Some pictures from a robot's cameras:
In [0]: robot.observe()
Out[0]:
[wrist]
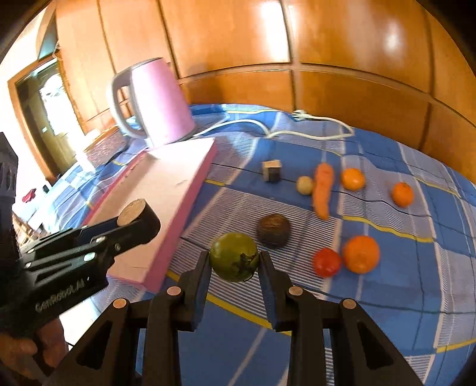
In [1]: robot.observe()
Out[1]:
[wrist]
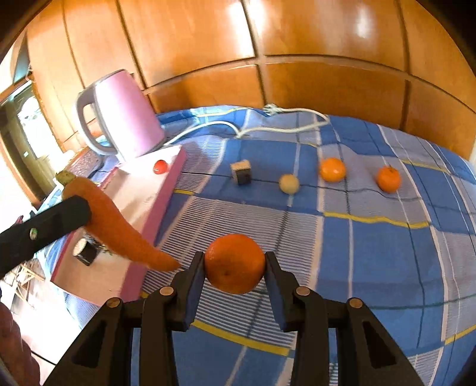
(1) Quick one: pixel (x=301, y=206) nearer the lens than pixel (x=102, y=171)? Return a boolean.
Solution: true
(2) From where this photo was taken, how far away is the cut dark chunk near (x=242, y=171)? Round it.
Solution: about 24 cm
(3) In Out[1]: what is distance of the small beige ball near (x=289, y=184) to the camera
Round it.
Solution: about 22 cm
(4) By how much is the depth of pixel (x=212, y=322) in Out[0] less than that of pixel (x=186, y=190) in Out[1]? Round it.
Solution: 13 cm
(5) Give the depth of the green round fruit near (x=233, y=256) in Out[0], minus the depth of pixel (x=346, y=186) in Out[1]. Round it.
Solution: -11 cm
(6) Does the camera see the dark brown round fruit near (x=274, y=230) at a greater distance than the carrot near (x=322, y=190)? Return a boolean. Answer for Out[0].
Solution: false
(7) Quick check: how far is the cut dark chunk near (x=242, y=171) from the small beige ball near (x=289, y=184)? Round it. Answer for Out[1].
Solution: about 7 cm
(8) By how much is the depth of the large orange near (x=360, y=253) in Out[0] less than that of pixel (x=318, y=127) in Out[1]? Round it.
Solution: 17 cm
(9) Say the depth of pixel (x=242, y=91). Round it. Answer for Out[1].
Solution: about 41 cm
